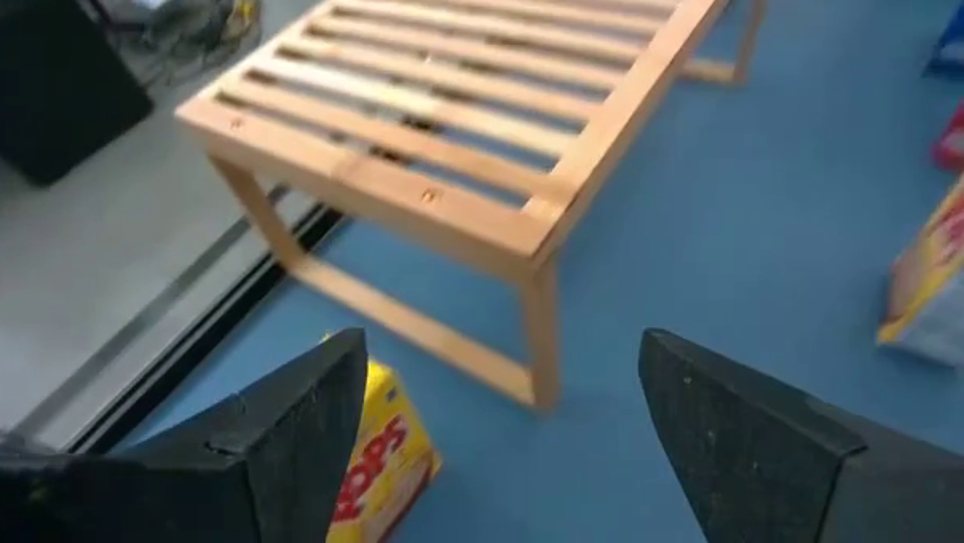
Along where the gripper points, the separation between its tips and the yellow cereal box at <923, 325> is 6.3 inches.
The yellow cereal box at <923, 325> is positioned to the gripper's right.
